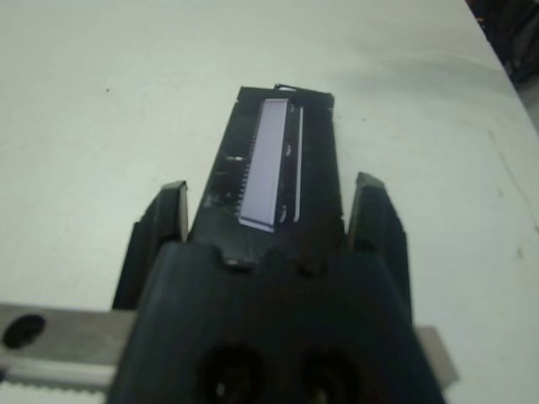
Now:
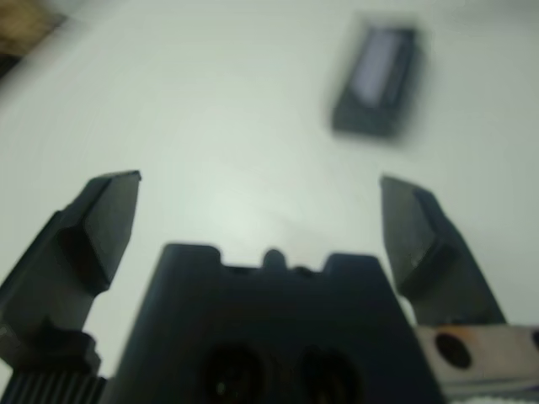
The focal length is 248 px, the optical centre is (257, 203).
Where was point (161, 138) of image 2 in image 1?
[32, 231]
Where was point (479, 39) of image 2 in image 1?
[394, 132]
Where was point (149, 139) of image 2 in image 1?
[13, 232]
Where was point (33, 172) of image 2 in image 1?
out of view
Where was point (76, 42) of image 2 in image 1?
out of view
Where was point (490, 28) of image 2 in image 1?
[402, 121]
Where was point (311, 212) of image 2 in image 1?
hidden
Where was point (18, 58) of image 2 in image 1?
out of view
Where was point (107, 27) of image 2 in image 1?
out of view
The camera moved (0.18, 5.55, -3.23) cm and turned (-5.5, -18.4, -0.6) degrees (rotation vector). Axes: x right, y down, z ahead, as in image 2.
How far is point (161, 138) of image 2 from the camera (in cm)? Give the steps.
Same point in image 1: (32, 231)
Lens distortion: small
Without the rotation = (32, 231) rotated by (5.5, 18.4, 0.6) degrees = (148, 202)
Disparity in y = 202 - 138 = 64 px
Pixels from centre = 202 - 203 = -1 px
Depth = (focal length × move down - pixels from centre × move ahead) / disparity = (248 × 5.55 - (-1) × (-3.23)) / 64 = (1376.4 - 3.23) / 64 = 1373.17 / 64 = 21.5 cm
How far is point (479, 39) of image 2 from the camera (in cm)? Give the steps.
Same point in image 1: (394, 132)
Lens distortion: too large to triangulate
Depth ≈ 19.5 cm
